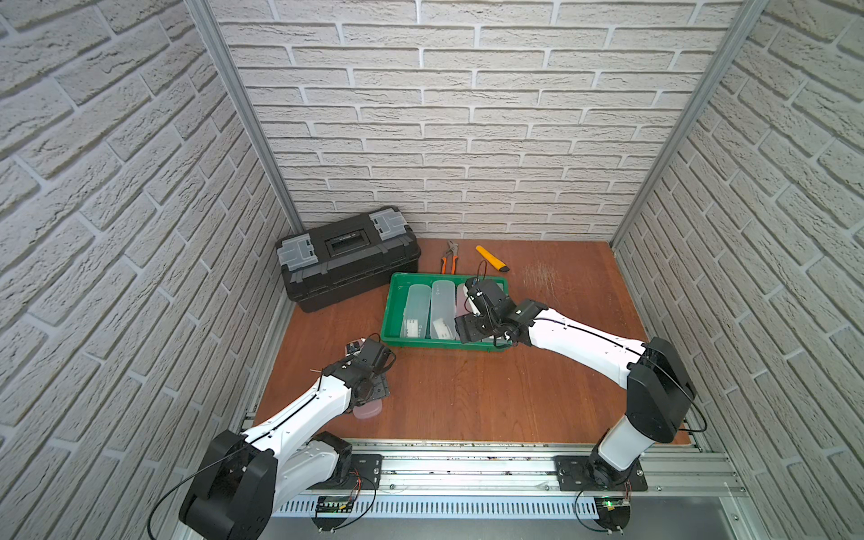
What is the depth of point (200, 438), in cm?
75.0
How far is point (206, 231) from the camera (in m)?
0.751
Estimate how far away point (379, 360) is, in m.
0.710
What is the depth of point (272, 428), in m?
0.466
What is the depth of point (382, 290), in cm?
108.0
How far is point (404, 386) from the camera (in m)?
0.893
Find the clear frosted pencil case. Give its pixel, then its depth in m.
(414, 325), 0.980 m
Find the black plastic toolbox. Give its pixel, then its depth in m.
(317, 265), 0.928 m
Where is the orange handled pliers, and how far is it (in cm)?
(454, 247), 120.5 cm
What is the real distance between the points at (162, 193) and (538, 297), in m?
0.996
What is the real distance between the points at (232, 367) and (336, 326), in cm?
28.2
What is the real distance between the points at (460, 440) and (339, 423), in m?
0.310
